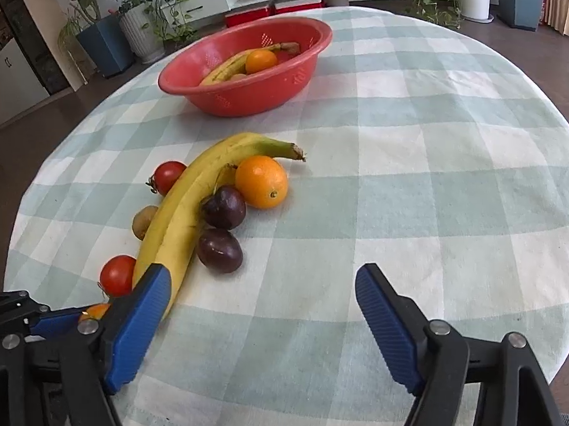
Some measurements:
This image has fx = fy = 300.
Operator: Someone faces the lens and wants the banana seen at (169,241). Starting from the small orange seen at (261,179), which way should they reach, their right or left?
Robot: right
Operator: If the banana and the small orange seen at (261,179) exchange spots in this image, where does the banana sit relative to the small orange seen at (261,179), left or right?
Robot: right
